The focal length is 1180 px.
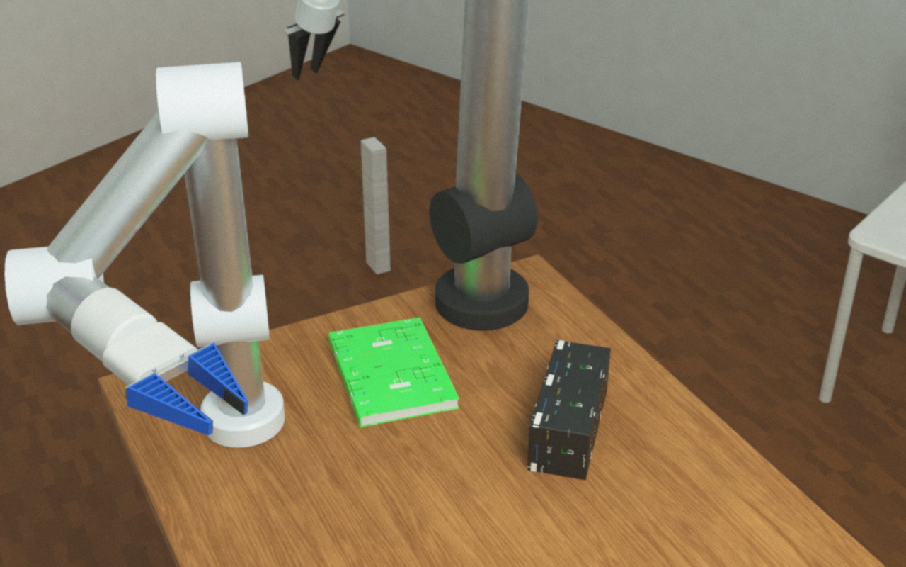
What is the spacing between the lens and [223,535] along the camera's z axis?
1.377 m

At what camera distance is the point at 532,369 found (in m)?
1.647

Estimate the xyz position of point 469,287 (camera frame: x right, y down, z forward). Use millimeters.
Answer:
(24, 6, 1721)

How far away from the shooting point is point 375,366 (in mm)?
1624

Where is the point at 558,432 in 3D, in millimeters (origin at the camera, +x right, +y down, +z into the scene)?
(128, 180, 1426)

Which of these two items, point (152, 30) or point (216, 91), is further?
point (152, 30)

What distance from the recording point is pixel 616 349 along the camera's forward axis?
1686 mm

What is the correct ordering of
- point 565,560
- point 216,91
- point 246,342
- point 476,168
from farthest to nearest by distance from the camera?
point 476,168
point 246,342
point 565,560
point 216,91

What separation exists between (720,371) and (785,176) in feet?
3.471

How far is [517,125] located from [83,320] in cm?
65.7

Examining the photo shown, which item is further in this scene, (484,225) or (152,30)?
(152,30)

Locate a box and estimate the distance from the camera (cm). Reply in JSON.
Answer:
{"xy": [568, 410], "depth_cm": 145.5}

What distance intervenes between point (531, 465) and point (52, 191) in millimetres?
2747

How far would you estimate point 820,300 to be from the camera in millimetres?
3254

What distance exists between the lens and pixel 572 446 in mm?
1432

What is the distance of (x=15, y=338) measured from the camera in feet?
10.170

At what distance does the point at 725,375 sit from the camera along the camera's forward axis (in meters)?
2.965

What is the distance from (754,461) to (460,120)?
0.588 metres
